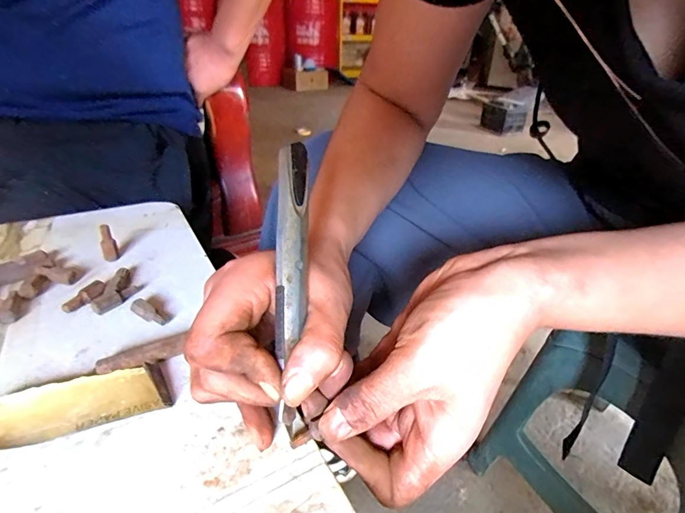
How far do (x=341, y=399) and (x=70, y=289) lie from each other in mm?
229

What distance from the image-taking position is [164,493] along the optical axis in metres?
0.176

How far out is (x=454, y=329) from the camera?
0.179m

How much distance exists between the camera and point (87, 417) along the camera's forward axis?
0.204 m

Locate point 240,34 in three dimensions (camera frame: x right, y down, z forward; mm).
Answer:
(-171, -372, 685)

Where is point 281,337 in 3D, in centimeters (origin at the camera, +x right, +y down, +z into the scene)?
(-2.9, 3.8, 19.2)

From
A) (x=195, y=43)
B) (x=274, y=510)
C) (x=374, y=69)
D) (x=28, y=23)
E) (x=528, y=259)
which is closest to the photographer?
(x=274, y=510)

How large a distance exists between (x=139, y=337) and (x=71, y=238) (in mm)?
167

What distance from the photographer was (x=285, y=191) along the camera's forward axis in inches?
8.20

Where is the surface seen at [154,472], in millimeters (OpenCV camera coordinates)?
(-85, 97, 184)

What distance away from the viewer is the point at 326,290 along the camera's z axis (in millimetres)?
219

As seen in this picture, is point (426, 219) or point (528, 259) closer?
point (528, 259)

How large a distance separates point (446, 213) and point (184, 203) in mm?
420

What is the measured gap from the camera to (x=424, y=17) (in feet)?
0.969

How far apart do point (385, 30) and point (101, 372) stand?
315mm

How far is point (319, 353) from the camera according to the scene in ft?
0.613

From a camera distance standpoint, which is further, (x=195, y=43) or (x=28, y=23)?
(x=195, y=43)

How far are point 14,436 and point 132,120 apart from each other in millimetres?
538

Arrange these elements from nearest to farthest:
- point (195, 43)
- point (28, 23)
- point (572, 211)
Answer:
point (572, 211) < point (28, 23) < point (195, 43)

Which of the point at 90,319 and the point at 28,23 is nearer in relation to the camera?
the point at 90,319

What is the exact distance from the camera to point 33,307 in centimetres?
27.8

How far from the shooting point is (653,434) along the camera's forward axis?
39.4 cm

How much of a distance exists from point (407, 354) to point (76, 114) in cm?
63.2
